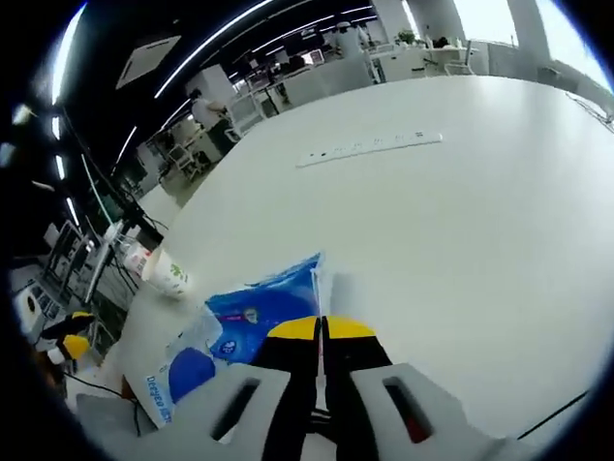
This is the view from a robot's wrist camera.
The estimated depth of the point at x=219, y=125 from the camera is 304.2 cm.
Depth-wise, of the point at x=463, y=317 and the point at x=414, y=214, the nearer is the point at x=463, y=317.
The 3D distance between the point at x=143, y=220 and the point at x=197, y=265 comes to 43.6 cm.
